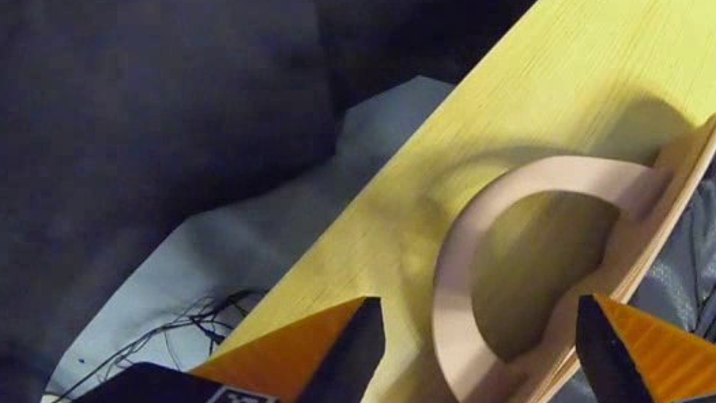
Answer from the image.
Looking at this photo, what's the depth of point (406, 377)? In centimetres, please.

18.9 cm

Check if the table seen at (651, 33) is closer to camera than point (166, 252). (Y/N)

Y

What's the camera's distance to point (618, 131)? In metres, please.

0.216 m

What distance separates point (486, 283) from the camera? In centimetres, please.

19.7 cm

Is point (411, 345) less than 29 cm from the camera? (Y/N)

Y

